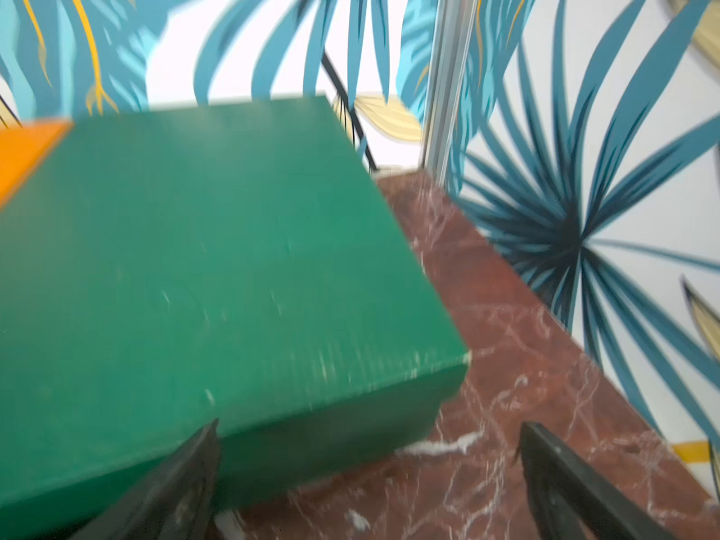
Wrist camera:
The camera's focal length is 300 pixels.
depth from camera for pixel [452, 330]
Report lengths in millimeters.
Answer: 141 millimeters
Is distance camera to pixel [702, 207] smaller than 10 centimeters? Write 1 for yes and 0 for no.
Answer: 0
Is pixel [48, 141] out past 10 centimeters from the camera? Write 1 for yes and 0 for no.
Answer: 1
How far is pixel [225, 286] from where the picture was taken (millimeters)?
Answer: 160 millimeters
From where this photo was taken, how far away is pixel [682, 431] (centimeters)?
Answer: 24.7 centimeters
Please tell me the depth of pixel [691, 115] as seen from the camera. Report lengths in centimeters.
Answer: 19.4 centimeters
